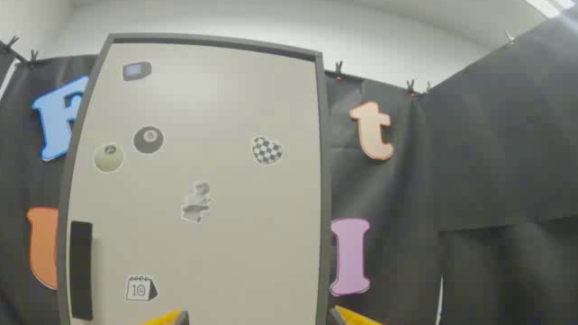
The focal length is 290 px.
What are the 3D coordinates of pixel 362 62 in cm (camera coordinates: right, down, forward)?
(44.6, -68.9, 159.7)

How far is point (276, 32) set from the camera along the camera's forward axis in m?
1.580

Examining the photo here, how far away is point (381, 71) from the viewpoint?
1597mm

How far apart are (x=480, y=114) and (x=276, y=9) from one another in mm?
1464

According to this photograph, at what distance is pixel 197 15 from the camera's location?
5.038ft

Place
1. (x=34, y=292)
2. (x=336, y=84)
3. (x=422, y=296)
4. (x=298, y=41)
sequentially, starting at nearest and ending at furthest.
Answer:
(x=34, y=292) → (x=422, y=296) → (x=336, y=84) → (x=298, y=41)

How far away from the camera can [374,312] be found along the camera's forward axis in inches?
37.49

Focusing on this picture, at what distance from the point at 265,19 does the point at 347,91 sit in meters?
0.891

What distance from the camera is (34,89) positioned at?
2.721 feet

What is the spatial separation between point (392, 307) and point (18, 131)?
1697 mm

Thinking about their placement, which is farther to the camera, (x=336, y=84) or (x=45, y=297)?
(x=336, y=84)

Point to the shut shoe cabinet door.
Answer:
(200, 231)

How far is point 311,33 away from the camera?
1.627 metres

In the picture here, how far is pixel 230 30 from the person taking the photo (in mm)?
1527

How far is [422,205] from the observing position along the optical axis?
3.511 ft

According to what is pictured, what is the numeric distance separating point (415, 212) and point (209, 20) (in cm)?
163.6

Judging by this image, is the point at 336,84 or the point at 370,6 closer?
the point at 336,84

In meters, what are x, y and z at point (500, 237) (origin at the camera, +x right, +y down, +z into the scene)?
(0.684, 0.234, 0.706)
